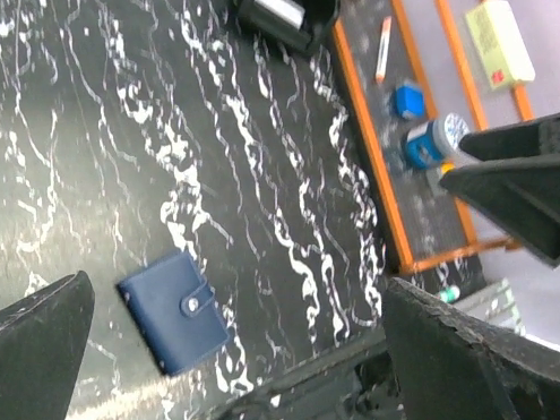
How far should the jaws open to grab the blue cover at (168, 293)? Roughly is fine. Around 83 millimeters.
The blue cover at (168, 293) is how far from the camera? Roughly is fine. Around 476 millimeters.
